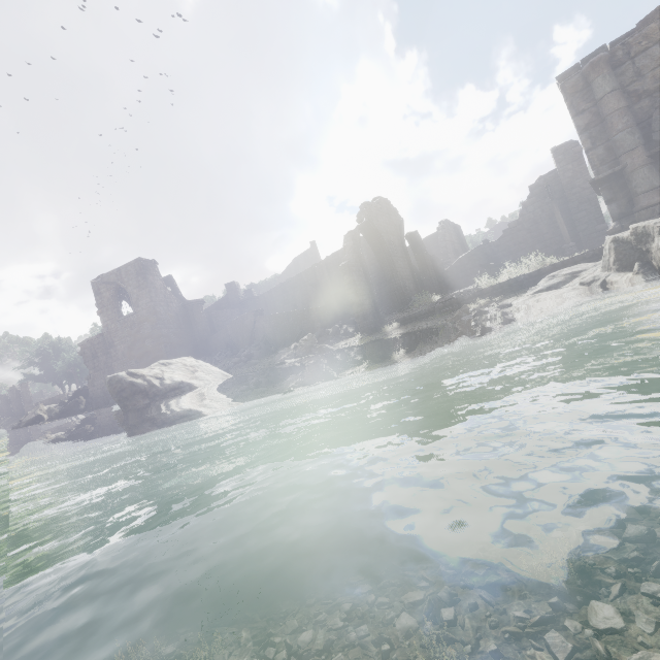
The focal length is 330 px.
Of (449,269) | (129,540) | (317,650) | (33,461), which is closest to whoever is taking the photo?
(317,650)

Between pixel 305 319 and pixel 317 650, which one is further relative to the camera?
pixel 305 319

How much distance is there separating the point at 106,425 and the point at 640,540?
88.3 feet

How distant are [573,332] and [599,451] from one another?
2.51 m

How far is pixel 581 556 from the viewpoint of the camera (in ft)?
7.49

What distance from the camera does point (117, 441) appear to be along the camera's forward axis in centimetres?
1179

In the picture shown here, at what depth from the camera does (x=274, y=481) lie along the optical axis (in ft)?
19.4

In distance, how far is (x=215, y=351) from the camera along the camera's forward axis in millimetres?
30500

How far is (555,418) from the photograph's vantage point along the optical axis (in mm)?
4219

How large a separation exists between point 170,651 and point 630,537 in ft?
11.6

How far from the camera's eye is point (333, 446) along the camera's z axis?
6.71 m

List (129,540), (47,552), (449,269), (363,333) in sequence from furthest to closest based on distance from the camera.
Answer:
(449,269) → (363,333) → (47,552) → (129,540)

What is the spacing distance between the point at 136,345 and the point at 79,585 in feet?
92.6

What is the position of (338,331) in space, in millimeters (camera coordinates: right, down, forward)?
(491, 87, 18469)

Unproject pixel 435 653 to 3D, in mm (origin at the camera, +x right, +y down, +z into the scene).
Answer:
(627, 1919, 1959)

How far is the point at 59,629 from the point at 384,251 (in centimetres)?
1944

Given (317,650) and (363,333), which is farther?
(363,333)

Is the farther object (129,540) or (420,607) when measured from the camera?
(129,540)

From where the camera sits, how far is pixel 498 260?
22.6m

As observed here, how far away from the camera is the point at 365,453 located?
18.6 ft

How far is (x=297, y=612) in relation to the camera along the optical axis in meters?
2.61

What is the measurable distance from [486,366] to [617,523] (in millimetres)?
4867

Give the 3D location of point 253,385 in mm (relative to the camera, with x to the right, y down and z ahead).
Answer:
(-3983, 2860, 17109)
